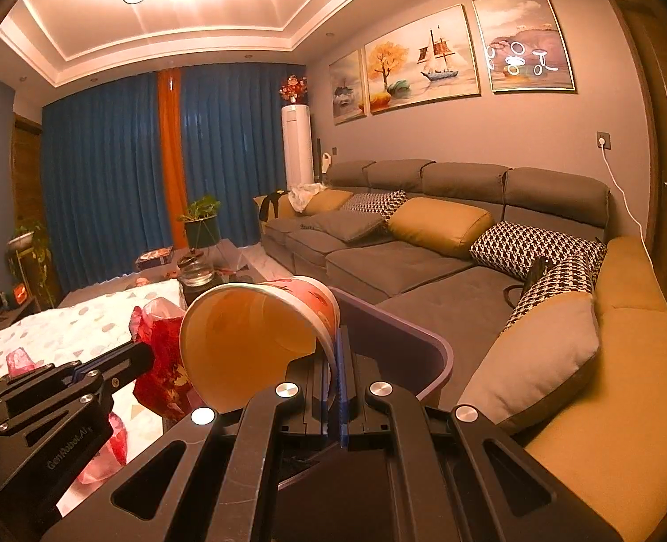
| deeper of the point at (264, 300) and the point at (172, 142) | the point at (172, 142) |
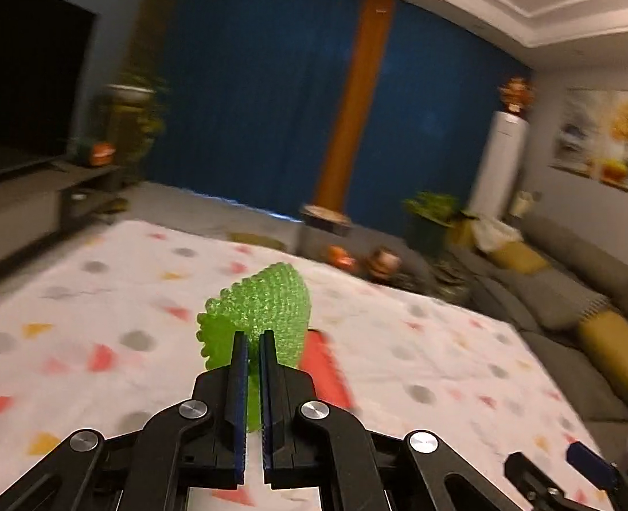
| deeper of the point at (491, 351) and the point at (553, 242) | the point at (553, 242) |
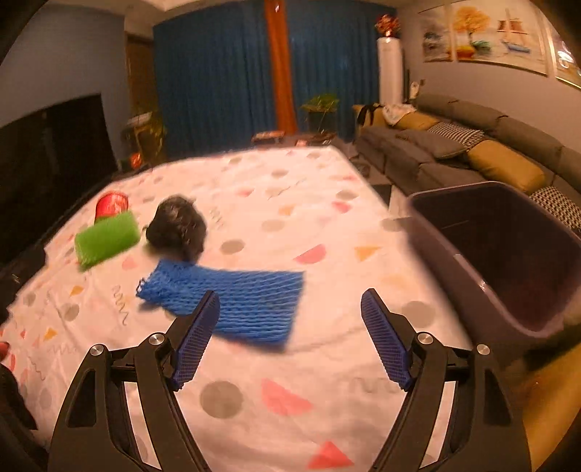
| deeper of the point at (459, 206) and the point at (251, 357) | the point at (459, 206) |
